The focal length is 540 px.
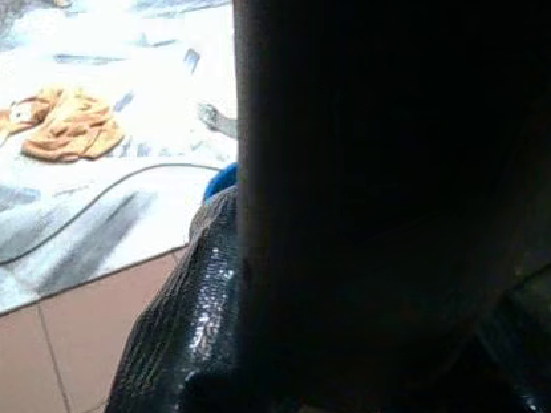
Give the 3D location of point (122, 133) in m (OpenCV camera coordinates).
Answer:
(-0.424, -0.205, 1.501)

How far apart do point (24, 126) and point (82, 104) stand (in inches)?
6.77

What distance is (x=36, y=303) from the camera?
1.08m

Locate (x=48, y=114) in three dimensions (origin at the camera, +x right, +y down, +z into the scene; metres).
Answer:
(-0.649, -0.263, 1.536)

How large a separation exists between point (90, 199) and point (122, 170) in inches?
4.83

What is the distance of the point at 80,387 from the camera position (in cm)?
95.6

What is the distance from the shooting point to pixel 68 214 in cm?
126.8

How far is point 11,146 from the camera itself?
58.02 inches

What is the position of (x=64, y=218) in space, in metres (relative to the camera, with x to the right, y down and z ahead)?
(-0.488, 0.026, 1.256)

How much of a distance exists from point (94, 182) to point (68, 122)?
0.797 ft

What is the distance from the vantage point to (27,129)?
4.999 feet

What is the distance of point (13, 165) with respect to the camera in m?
1.41

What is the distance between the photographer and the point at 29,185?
1.35 m

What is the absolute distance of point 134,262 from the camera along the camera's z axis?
3.787ft

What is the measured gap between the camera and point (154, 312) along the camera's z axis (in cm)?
6.5
